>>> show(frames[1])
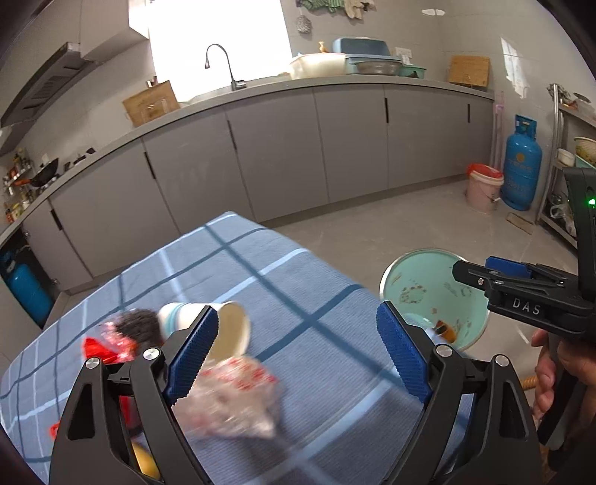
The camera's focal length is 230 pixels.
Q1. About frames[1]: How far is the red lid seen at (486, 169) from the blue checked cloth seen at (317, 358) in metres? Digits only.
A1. 1.560

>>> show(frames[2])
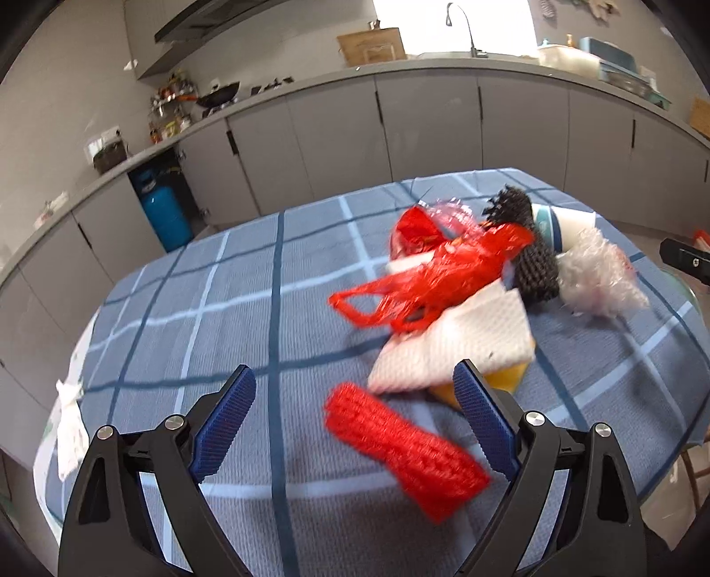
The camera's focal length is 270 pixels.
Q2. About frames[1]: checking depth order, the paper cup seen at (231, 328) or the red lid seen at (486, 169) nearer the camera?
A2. paper cup

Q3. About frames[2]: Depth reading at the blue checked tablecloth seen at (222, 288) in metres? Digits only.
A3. 0.322

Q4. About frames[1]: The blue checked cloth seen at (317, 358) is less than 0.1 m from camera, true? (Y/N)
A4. N.

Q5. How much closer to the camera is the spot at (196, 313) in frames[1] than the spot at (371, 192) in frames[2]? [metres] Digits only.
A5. 0.230

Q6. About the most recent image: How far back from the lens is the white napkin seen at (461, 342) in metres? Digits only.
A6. 0.140

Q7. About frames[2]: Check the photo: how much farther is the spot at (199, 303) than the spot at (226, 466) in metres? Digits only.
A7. 0.155

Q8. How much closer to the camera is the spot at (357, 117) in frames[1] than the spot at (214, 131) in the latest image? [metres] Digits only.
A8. 0.160

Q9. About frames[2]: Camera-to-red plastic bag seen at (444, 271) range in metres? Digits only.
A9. 0.177

